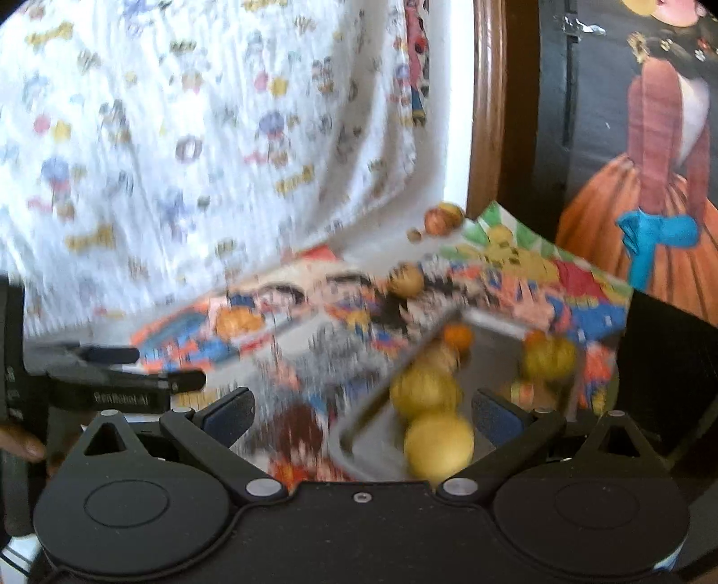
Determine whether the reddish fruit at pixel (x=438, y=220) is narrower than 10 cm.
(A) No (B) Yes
(B)
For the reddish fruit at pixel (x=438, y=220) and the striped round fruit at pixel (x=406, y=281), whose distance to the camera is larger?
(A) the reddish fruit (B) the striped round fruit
(A)
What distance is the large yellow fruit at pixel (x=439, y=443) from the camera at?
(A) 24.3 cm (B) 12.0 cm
(A)
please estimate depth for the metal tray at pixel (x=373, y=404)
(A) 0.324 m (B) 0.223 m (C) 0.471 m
(A)
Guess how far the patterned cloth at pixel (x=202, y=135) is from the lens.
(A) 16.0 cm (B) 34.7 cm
(B)
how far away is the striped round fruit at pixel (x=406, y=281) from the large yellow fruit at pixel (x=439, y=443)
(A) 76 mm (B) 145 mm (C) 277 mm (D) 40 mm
(C)
